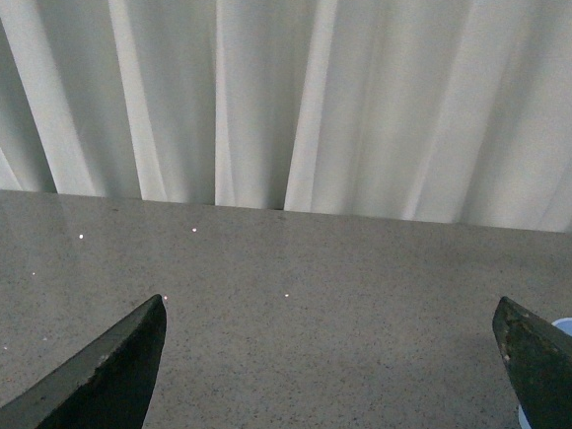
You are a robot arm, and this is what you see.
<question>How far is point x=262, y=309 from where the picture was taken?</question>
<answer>47 cm.</answer>
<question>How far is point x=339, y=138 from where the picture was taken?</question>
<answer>60 cm.</answer>
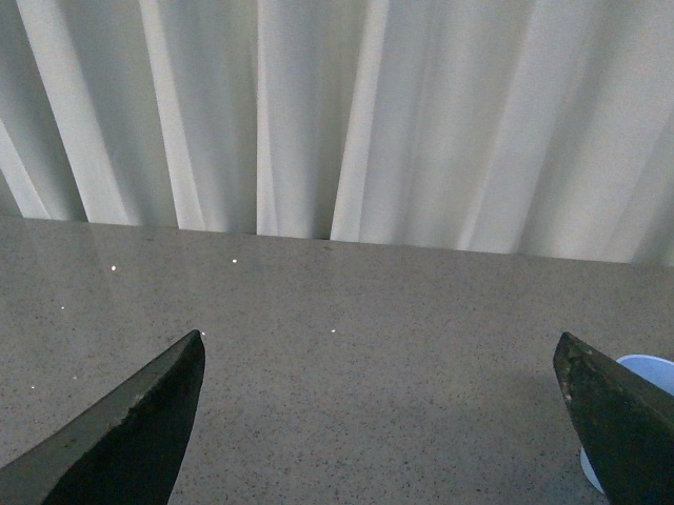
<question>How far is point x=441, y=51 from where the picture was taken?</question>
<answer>52 cm.</answer>
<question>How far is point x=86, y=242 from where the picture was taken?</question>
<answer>64 cm.</answer>
